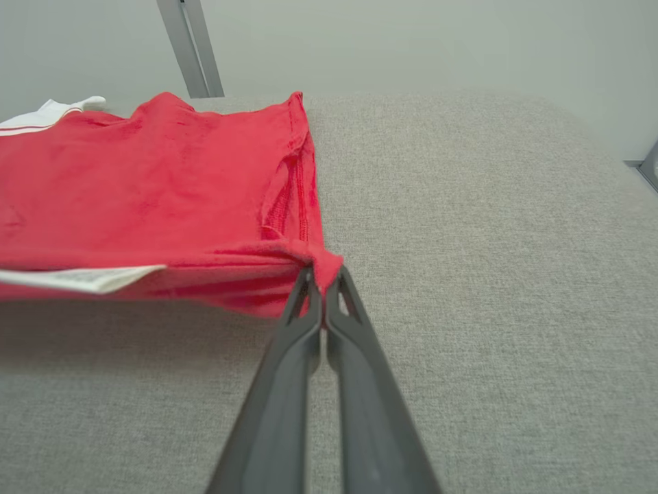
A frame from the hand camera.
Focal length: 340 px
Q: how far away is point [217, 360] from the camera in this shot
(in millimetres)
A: 181
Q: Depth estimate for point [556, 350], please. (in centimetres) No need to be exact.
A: 18
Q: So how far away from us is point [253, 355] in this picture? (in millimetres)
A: 182
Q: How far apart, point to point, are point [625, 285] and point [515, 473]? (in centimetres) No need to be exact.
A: 14
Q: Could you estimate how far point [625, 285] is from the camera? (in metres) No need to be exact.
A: 0.21
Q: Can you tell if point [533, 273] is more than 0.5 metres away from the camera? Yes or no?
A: no
